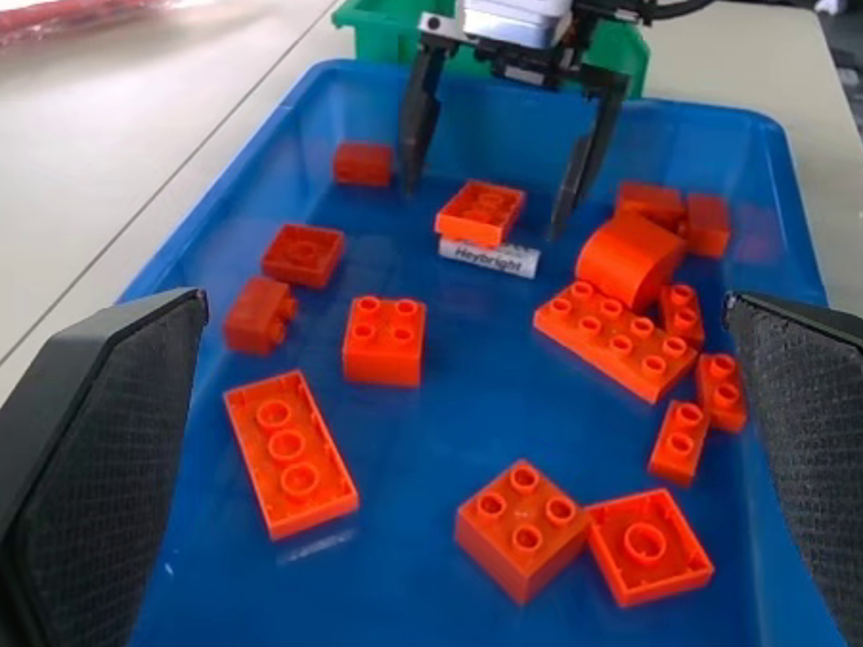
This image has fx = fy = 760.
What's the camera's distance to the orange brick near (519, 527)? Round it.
about 9 in
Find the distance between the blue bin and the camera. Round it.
about 9 in
